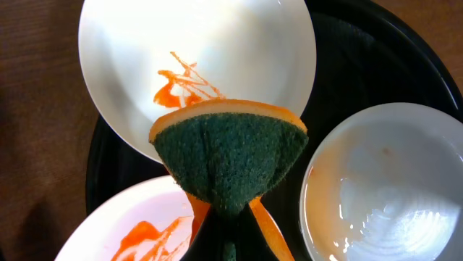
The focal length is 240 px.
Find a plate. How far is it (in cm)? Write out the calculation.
Location: (174, 53)
Opposite edges: (85, 80), (312, 80)
Apparent size = 312 - 85 = 227 px
Physical size ~ 18.7 cm
Distance from the camera = focal length * physical size / apparent size = 240 * 18.7 / 227 = 19.8 cm
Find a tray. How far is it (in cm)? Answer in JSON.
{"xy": [380, 67], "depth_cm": 24.4}
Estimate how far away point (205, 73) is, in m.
0.202
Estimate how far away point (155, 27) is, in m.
0.183
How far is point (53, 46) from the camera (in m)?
0.209
